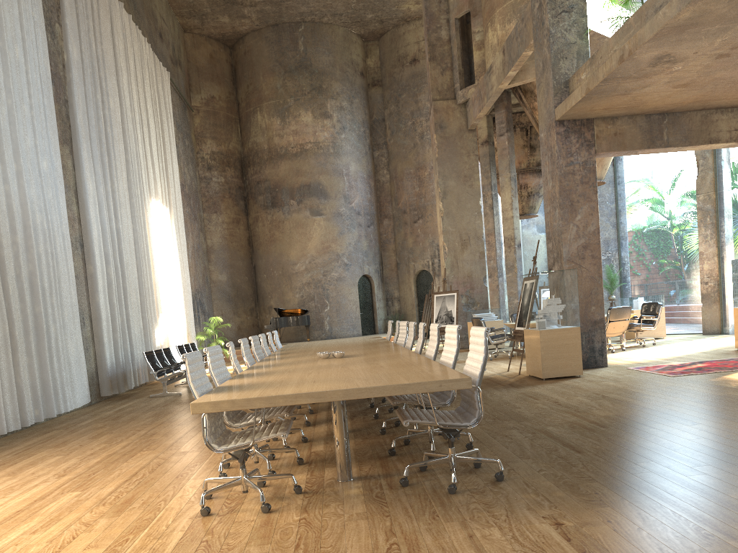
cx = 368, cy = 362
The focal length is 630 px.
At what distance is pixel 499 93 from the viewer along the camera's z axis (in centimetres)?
1384

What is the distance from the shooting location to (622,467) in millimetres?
4247

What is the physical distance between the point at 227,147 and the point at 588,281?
1741cm

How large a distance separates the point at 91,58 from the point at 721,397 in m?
12.3

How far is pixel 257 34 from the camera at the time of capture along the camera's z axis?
22.6m

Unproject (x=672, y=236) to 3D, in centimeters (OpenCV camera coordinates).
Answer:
(1564, -648, 3269)

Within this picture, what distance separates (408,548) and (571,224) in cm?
792

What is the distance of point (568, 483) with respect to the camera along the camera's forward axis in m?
3.99

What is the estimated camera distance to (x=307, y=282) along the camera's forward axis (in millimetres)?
22978

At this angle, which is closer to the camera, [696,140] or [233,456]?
[233,456]

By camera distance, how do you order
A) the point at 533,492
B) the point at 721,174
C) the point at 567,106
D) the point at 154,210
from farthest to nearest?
the point at 721,174, the point at 154,210, the point at 567,106, the point at 533,492

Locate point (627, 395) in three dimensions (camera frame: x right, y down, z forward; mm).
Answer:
(2911, 379, 7135)

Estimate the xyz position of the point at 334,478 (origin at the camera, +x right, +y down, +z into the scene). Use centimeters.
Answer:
(-25, 85, 461)

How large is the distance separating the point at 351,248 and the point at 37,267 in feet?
49.8

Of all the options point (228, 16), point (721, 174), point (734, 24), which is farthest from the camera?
point (721, 174)

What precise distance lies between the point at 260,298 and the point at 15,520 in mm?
20400

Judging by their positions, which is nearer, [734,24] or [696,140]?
[734,24]

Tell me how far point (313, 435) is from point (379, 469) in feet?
5.54

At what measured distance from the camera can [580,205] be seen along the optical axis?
980cm

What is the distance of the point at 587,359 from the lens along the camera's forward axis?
9.99 metres

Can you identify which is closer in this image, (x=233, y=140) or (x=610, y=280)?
(x=610, y=280)

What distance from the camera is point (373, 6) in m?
21.6

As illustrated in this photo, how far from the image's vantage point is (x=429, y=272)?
940 inches
